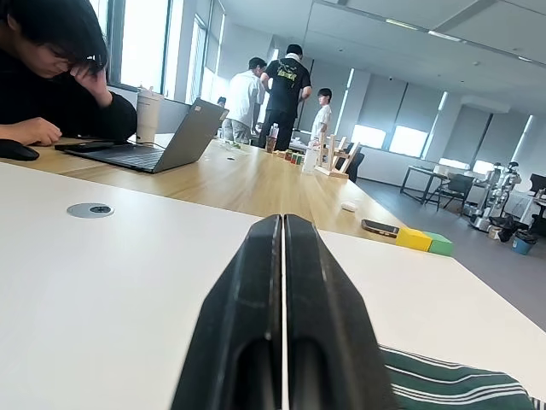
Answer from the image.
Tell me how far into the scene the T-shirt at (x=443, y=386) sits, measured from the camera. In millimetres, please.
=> 195 millimeters
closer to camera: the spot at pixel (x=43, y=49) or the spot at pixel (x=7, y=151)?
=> the spot at pixel (x=7, y=151)
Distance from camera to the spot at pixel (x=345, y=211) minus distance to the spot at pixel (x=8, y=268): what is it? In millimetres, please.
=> 568 millimeters
